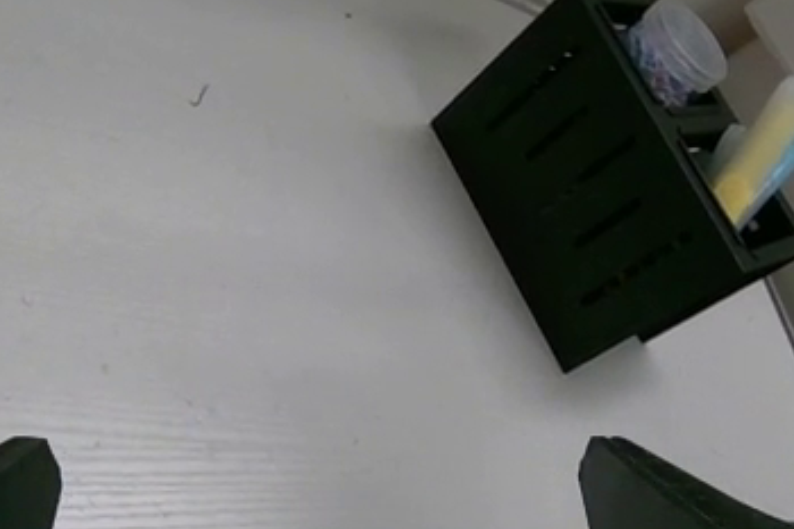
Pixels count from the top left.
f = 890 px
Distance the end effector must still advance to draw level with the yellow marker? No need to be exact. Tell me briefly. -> Still 13 in.
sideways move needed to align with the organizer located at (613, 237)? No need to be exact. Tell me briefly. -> 6 in to the right, roughly.
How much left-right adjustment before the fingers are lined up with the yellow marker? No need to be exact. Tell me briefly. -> Something like 10 in to the right.
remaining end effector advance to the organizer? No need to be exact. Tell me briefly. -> Around 11 in to go.
